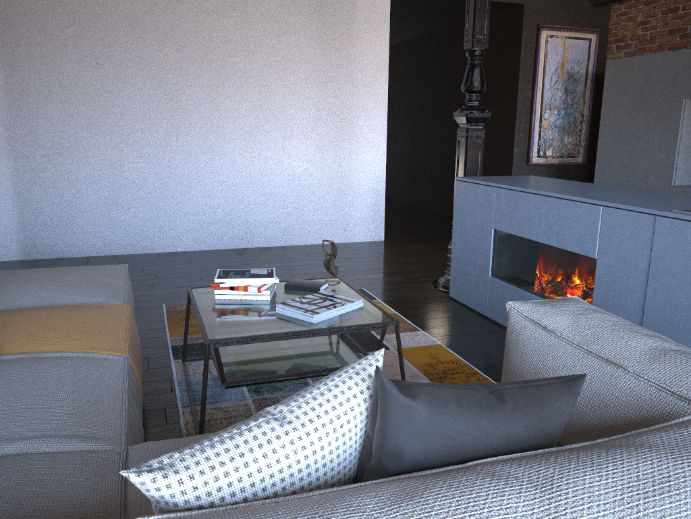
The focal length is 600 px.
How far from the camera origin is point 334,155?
5892 mm

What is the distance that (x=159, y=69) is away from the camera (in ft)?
17.1

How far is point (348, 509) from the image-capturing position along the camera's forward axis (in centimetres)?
81

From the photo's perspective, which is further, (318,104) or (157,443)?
(318,104)

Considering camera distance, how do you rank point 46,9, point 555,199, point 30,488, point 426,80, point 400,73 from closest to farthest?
point 30,488, point 555,199, point 46,9, point 426,80, point 400,73

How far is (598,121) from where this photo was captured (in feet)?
22.4

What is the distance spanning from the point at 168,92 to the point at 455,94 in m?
3.86

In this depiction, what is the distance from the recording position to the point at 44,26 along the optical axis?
487 centimetres

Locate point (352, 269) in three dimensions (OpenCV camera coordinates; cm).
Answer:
(6, 5, 499)

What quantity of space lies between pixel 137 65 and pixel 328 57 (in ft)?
5.66

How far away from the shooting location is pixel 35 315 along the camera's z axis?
2374 millimetres

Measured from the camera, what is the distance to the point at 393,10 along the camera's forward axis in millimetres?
6640

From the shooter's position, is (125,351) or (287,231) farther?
(287,231)

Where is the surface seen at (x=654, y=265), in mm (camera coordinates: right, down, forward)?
(1283, 8, 2481)

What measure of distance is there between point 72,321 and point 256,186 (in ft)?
11.5

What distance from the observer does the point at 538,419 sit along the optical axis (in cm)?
107

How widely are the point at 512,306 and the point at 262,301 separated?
1201 millimetres

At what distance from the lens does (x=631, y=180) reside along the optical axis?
5520 millimetres

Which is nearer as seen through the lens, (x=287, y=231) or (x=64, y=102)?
(x=64, y=102)

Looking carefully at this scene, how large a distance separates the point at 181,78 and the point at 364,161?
1.89 meters

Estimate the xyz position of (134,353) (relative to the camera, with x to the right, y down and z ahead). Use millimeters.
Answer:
(-810, 347, 2298)

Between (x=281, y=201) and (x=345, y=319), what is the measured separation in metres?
3.58

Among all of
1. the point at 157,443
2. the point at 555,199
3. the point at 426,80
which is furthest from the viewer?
the point at 426,80
